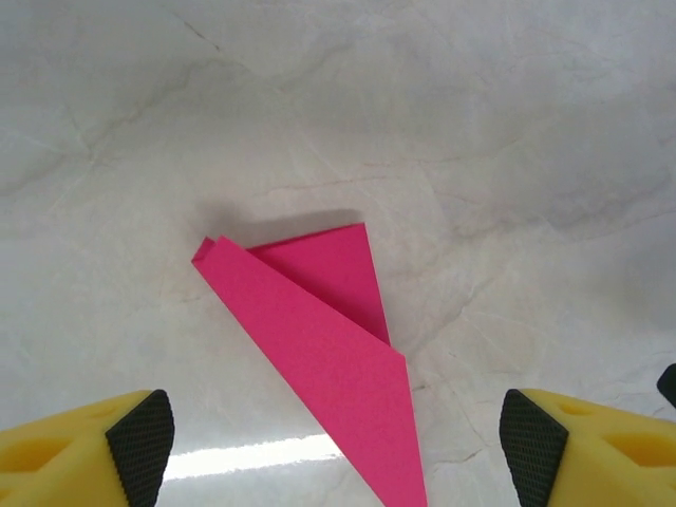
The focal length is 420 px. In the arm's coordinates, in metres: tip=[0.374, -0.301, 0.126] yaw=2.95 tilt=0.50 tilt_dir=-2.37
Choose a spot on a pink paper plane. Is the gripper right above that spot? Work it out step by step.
Pink paper plane: at (303, 295)
Spot straight below the gripper: (271, 328)
Error right in the image ~ 0.012 m
Error up in the image ~ 0.015 m
Image right, in the arm's axes = (cos(yaw), sin(yaw)) = (cos(2.95), sin(2.95)) = (-0.982, 0.190)
Image up, in the arm's axes = (-sin(yaw), cos(yaw)) = (-0.190, -0.982)
Move = error right * image right + error up * image up = 0.012 * (-0.982, 0.190) + 0.015 * (-0.190, -0.982) = (-0.015, -0.012) m
Goal = tip + move = (0.374, -0.301) + (-0.015, -0.012) = (0.359, -0.313) m
Distance to move = sqrt((-0.015)**2 + (-0.012)**2) = 0.019 m
Lined up (within 0.02 m)? 0.019 < 0.02, so yes
